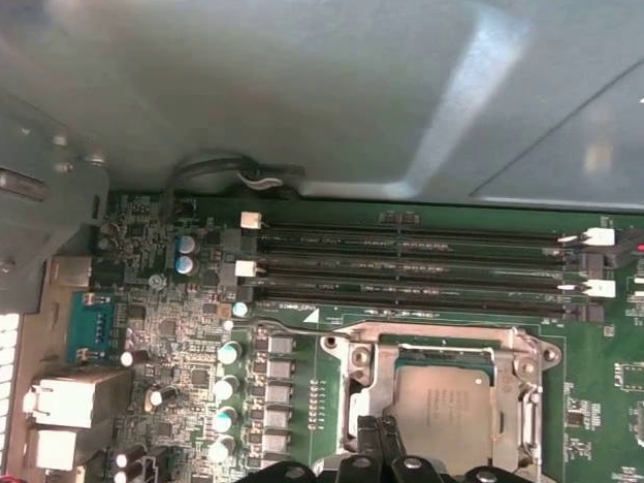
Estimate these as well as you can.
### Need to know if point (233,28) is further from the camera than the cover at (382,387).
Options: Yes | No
No

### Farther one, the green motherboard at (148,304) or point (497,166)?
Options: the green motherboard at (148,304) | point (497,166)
the green motherboard at (148,304)

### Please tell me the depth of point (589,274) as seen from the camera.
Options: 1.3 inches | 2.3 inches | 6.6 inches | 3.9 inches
6.6 inches

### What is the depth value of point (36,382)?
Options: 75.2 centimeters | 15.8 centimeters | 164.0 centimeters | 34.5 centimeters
15.8 centimeters

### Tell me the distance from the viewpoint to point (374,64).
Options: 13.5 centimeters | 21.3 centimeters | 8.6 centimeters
8.6 centimeters

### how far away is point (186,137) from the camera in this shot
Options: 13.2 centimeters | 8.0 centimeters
13.2 centimeters

